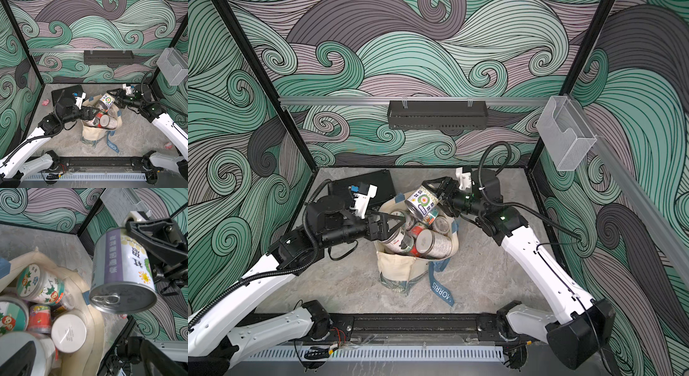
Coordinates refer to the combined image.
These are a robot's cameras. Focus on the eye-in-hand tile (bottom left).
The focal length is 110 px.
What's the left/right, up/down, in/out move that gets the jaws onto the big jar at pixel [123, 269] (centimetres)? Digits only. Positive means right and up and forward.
3.5, 5.2, 3.9

